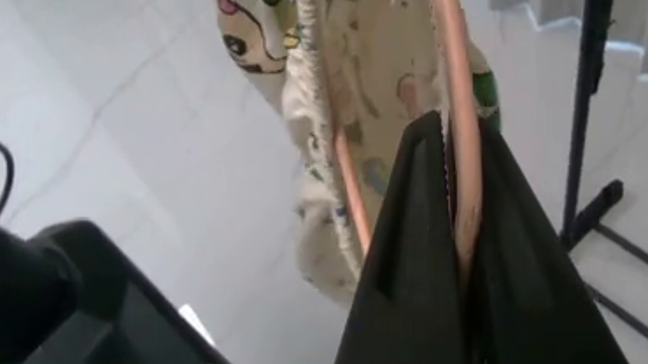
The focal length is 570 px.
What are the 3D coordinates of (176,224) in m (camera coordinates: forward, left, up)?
(1.471, 0.360, -0.103)

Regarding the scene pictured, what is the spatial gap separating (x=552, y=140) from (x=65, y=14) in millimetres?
1830

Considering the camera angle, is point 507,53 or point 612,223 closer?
point 612,223

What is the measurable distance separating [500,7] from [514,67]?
265 millimetres

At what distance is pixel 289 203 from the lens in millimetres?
1451

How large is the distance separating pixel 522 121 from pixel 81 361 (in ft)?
4.043

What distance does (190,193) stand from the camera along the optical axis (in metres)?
1.526

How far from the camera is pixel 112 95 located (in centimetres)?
184.1

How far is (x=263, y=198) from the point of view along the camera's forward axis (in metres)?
1.483

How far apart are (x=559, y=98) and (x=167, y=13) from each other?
1382 mm

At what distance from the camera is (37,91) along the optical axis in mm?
1954

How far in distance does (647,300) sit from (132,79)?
1.584 meters

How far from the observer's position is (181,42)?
6.302 feet

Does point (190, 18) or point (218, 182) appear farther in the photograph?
point (190, 18)

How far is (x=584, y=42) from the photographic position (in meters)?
0.793

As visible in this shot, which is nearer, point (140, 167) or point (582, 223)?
point (582, 223)

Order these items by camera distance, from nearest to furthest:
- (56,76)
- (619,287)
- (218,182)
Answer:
(619,287)
(218,182)
(56,76)

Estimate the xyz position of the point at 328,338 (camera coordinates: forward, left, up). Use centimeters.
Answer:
(119.3, -1.3, -31.9)

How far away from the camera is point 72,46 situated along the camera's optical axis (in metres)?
2.071

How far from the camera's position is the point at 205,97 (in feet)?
5.697

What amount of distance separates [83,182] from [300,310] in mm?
771

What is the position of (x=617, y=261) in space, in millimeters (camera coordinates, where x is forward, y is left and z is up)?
(1141, -620, -171)

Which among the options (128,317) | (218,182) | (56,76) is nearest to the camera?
(128,317)
